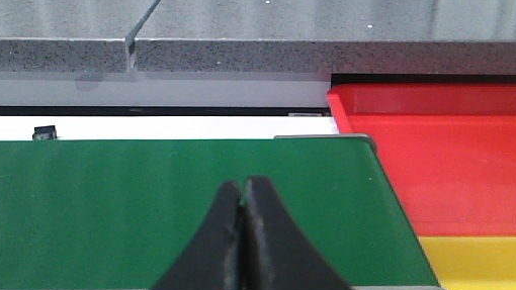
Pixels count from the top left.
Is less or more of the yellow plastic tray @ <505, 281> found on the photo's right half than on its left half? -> More.
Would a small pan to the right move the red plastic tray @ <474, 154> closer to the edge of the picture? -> No.
